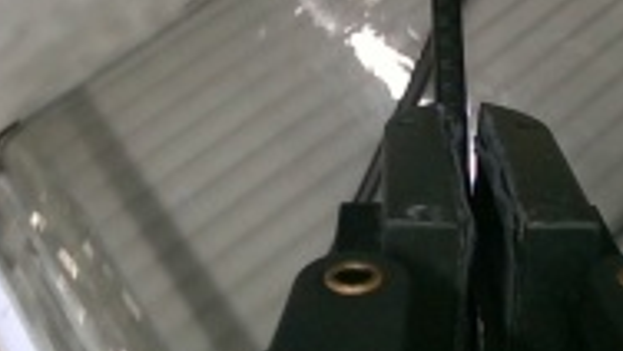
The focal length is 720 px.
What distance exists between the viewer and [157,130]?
234 millimetres

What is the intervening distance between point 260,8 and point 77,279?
102mm

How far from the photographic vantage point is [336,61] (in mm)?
231

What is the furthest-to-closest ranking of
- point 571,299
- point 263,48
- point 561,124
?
point 263,48 → point 561,124 → point 571,299

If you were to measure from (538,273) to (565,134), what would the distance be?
149mm

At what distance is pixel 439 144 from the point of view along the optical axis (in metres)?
0.090

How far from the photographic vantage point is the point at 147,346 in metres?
0.210

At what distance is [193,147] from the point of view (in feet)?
0.753

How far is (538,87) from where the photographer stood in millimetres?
217

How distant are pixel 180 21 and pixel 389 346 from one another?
7.96 inches

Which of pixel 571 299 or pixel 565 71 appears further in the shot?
pixel 565 71

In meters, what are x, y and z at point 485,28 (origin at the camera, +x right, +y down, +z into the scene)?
(0.057, -0.048, 0.227)

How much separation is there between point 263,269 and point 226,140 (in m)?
0.043

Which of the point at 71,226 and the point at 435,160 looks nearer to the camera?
the point at 435,160

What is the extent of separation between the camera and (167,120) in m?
0.234

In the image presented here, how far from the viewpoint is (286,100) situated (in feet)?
0.753

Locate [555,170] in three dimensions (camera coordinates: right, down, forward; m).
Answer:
(0.029, -0.001, 0.082)

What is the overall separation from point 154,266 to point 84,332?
2.5cm

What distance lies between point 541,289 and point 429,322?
12 millimetres

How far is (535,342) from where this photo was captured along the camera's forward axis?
0.076 m

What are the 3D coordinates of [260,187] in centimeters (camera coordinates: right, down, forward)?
(-1.5, 0.3, 22.1)

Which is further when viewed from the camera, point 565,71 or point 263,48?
point 263,48

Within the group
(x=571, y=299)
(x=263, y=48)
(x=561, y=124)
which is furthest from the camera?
(x=263, y=48)
